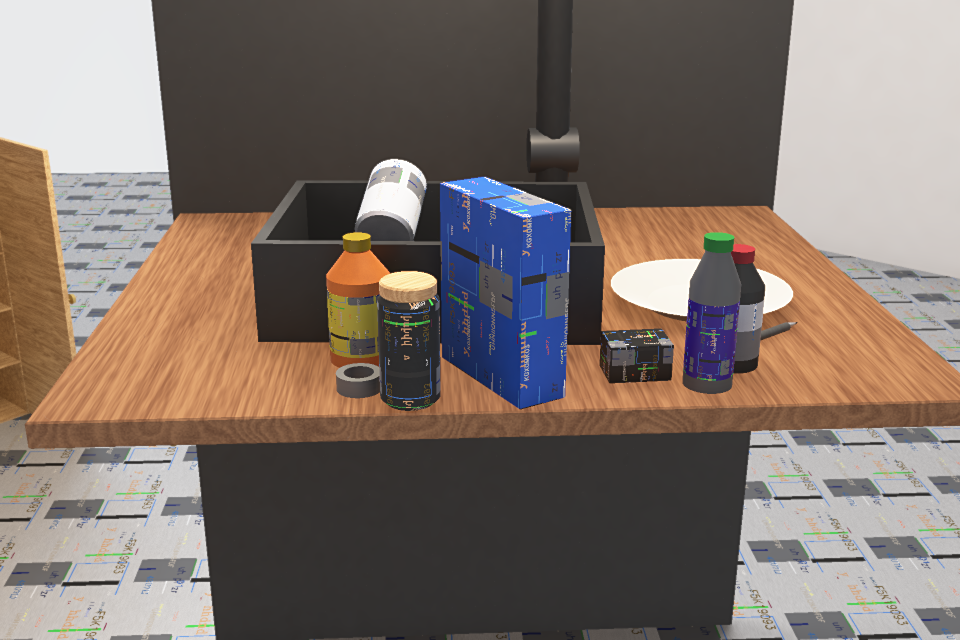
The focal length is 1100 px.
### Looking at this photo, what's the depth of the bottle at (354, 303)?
Roughly 1.18 m from the viewpoint.

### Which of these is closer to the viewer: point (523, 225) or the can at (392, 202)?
Point (523, 225) is closer to the camera.

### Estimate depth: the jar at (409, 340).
The jar at (409, 340) sits about 1.08 m away.

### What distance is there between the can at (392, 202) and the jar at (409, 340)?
About 0.32 m apart.

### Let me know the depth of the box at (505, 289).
It's 1.10 m away.

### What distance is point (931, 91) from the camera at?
Roughly 4.03 m.

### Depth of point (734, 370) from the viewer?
Depth: 1.20 m.

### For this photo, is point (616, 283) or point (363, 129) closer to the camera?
That would be point (616, 283).

